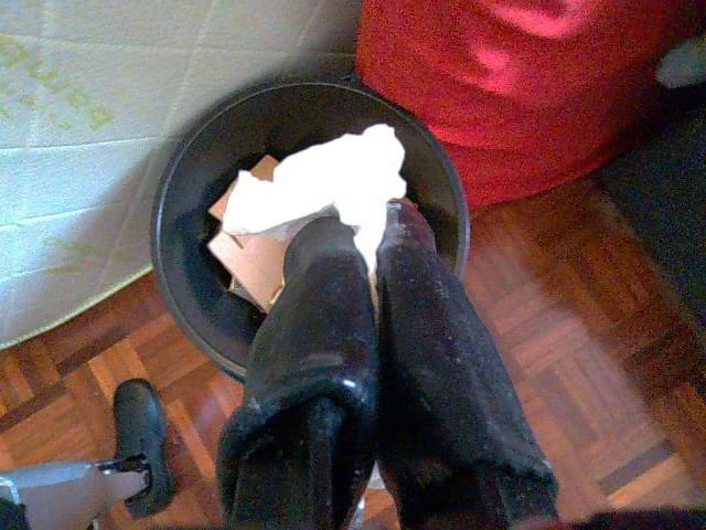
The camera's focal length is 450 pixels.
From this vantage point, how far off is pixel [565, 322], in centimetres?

It's roughly 67.4 cm from the lens.

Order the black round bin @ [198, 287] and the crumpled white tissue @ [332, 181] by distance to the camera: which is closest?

The crumpled white tissue, I think.

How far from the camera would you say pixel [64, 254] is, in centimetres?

Looks like 50.3 cm.

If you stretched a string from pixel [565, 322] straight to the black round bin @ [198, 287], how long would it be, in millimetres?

Around 534 mm.

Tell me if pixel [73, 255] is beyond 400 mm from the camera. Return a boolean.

True

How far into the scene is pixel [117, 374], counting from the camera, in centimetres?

67.7 cm or so.

